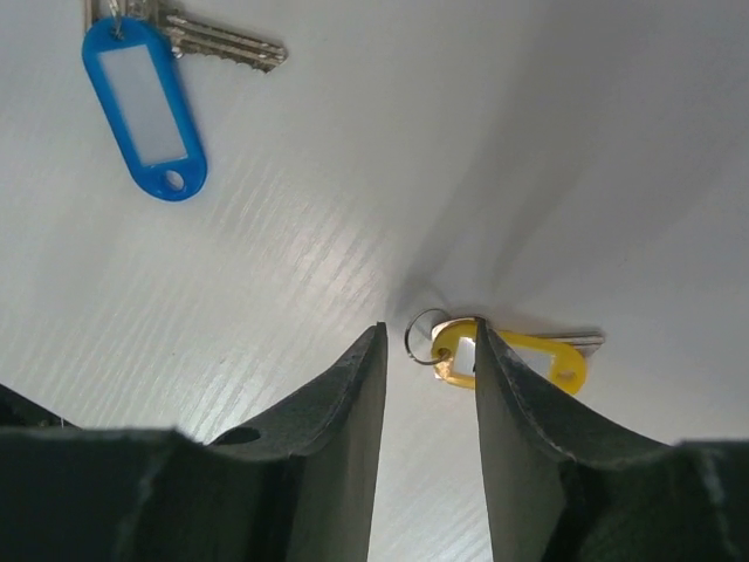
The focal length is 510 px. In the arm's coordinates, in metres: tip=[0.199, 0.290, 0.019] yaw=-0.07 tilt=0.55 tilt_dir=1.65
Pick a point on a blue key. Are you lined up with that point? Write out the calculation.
Blue key: at (145, 105)
Spot straight below the gripper: (432, 322)
Error right in the picture: about -0.079 m
Error up in the picture: about 0.065 m
Picture right, in the arm's axes = (cos(yaw), sin(yaw)) = (cos(-0.07), sin(-0.07)) = (0.998, -0.070)
Picture up, in the arm's axes = (-sin(yaw), cos(yaw)) = (0.070, 0.998)
Move = error right * picture right + error up * picture up = -0.079 * (0.998, -0.070) + 0.065 * (0.070, 0.998) = (-0.074, 0.070) m
Target = tip + move = (0.199, 0.290) + (-0.074, 0.070) = (0.125, 0.360) m
Distance to move = sqrt((-0.074)^2 + 0.070^2) = 0.102 m
Lined up (within 0.02 m)? 0.102 >= 0.02, so no
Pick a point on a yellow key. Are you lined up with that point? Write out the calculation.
Yellow key: at (555, 365)
Spot straight below the gripper: (432, 322)
Error right in the picture: about 0.039 m
Error up in the picture: about -0.014 m
Picture right, in the arm's axes = (cos(yaw), sin(yaw)) = (cos(-0.07), sin(-0.07)) = (0.998, -0.070)
Picture up, in the arm's axes = (-sin(yaw), cos(yaw)) = (0.070, 0.998)
Move = error right * picture right + error up * picture up = 0.039 * (0.998, -0.070) + (-0.014) * (0.070, 0.998) = (0.038, -0.017) m
Target = tip + move = (0.199, 0.290) + (0.038, -0.017) = (0.237, 0.273) m
Distance to move = sqrt(0.038^2 + (-0.017)^2) = 0.042 m
Lined up (within 0.02 m)? 0.042 >= 0.02, so no
